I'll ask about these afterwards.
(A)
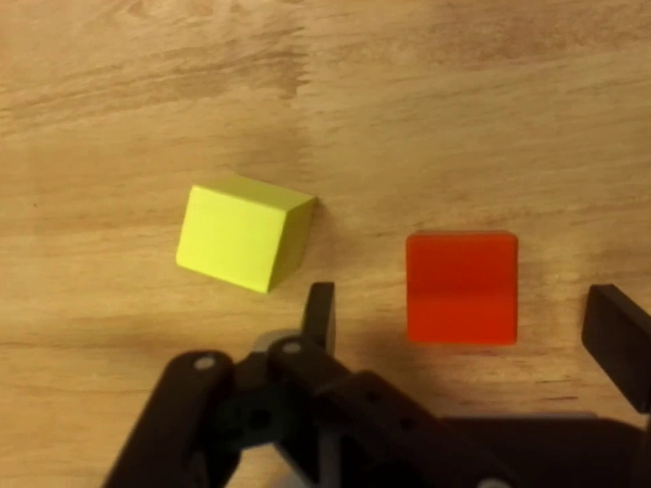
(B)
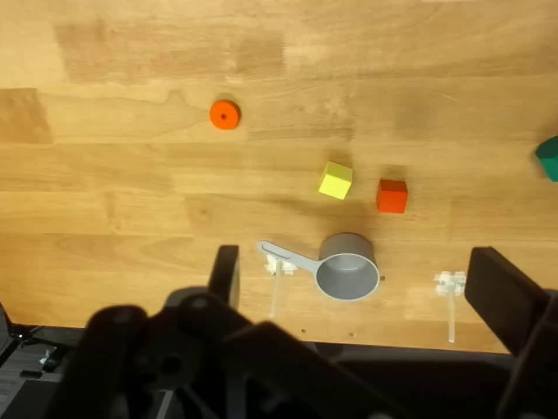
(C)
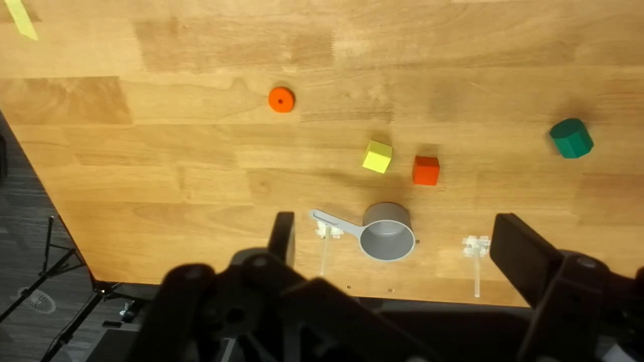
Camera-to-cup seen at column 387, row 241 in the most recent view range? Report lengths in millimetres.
620 mm.
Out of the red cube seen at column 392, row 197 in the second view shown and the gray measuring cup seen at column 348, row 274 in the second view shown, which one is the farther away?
The gray measuring cup.
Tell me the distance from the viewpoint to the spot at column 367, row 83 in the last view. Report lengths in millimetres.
501 mm.
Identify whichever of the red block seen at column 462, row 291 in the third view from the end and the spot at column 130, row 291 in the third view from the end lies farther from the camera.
The spot at column 130, row 291 in the third view from the end.
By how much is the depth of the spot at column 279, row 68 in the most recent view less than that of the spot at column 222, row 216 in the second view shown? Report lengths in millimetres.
109 mm.
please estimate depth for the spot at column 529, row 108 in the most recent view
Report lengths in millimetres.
494 mm.
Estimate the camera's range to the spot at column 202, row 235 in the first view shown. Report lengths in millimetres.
166 mm.
